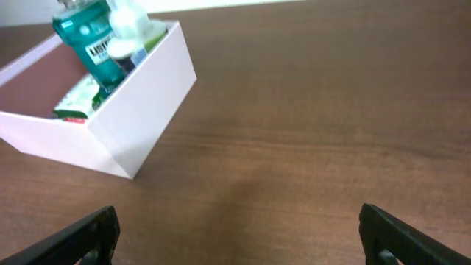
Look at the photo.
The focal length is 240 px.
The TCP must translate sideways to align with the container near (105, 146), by 123 millimeters to the left.
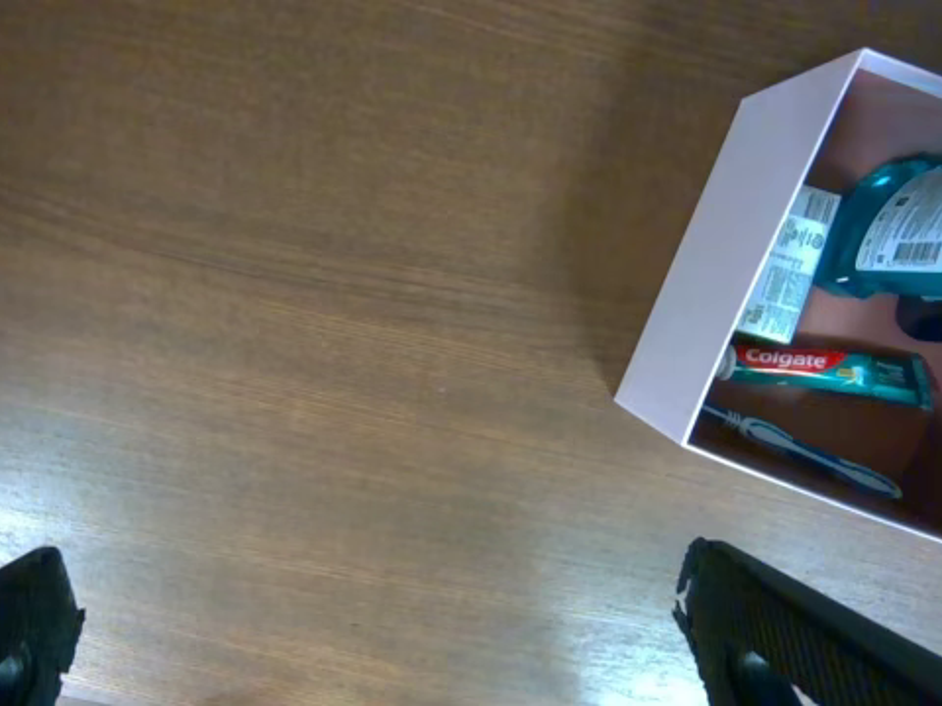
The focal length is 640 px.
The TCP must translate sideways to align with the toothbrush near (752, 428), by 224 millimeters to the right.
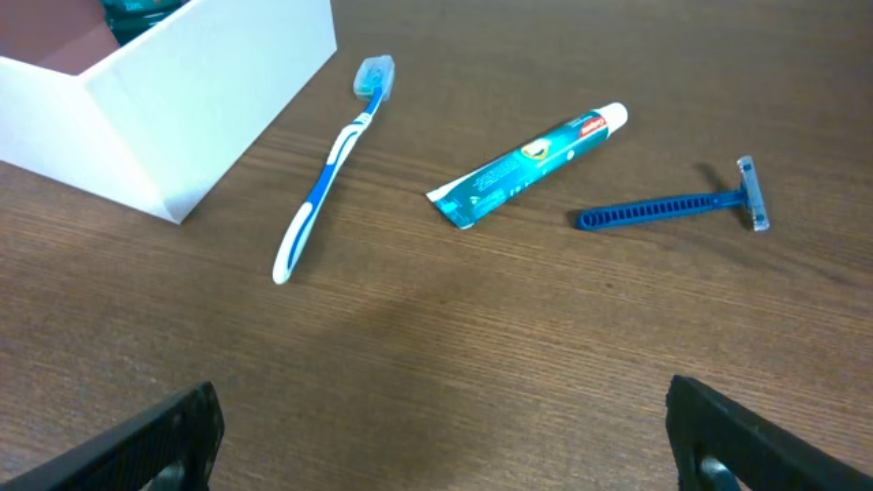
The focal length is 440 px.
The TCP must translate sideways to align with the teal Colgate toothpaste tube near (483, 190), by 28 millimeters to the right.
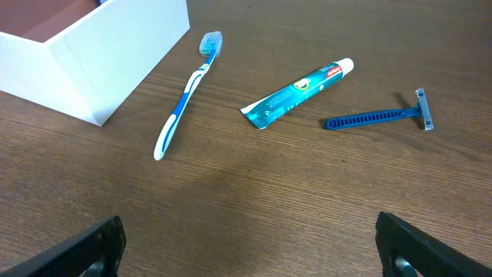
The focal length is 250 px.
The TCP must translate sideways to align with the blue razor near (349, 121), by 107 millimeters to the right.
